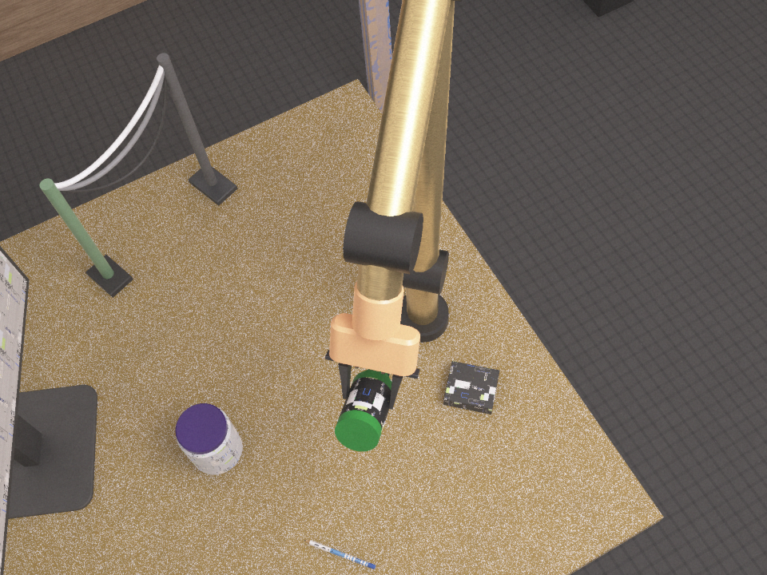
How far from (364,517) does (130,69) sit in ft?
7.045

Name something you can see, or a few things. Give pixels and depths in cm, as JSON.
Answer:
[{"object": "jar", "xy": [208, 438], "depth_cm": 137.9}, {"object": "bottle", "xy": [364, 411], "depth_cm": 110.2}]

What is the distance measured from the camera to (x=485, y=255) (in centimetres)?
264.3

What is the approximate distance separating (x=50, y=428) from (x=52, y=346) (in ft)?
0.530

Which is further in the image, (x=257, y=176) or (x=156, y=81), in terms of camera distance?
(x=257, y=176)

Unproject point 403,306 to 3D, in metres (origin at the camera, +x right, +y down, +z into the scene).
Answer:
(0.034, 0.033, 1.562)

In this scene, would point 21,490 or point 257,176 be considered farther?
point 257,176

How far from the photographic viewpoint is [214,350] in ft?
5.188

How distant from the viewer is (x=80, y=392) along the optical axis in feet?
5.075

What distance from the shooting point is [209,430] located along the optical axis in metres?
1.385

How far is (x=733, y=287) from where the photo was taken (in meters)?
2.550

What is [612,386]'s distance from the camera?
243.2 cm

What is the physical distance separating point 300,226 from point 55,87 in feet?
5.746

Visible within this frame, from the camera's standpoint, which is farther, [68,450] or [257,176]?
[257,176]

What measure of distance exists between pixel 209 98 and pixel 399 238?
7.158 feet

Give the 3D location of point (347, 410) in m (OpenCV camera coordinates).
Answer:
(-0.044, 0.153, 1.109)

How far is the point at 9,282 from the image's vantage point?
143.4cm

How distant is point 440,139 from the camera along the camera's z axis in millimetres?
1176
